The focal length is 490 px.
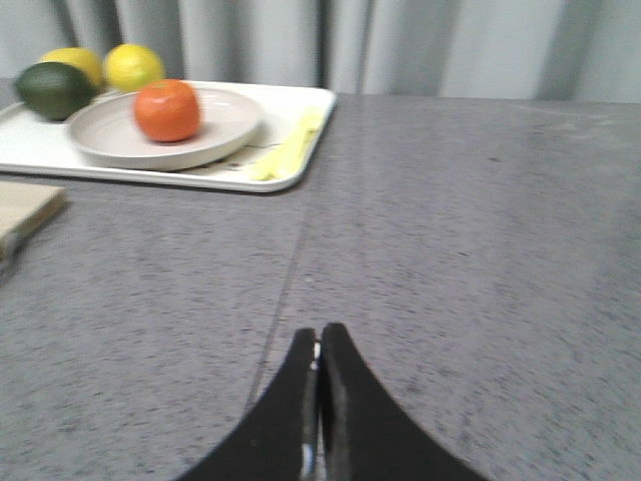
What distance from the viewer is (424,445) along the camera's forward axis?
2.66 inches

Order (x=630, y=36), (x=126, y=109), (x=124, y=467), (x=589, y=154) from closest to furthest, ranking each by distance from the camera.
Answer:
(x=124, y=467)
(x=589, y=154)
(x=126, y=109)
(x=630, y=36)

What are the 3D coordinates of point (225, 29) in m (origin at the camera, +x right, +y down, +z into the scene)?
(-0.127, -0.277, 0.689)

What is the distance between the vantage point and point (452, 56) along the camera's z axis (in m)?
0.659

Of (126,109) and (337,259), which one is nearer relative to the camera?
(337,259)

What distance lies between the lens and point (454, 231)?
1.296 feet

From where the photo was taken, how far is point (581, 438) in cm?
24.4

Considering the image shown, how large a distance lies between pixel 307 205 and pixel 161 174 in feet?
0.452

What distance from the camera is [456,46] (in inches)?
25.63

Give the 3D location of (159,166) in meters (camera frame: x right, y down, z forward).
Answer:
(-0.144, -0.057, 0.453)

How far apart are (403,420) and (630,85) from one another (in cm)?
72.2

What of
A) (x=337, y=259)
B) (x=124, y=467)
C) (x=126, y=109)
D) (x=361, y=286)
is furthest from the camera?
(x=126, y=109)

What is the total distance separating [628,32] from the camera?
24.07 inches

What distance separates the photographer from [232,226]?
0.401 meters

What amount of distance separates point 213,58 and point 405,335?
1.762 ft

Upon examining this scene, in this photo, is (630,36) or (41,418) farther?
(630,36)

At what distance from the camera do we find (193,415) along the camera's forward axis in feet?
0.838

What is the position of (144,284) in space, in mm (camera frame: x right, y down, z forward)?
(-119, 38, 342)

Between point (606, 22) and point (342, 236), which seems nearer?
point (342, 236)

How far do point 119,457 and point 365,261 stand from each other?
0.654 feet

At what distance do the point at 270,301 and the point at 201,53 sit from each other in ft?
1.577

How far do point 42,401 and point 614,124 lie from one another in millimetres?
622

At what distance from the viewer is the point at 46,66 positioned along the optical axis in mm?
556
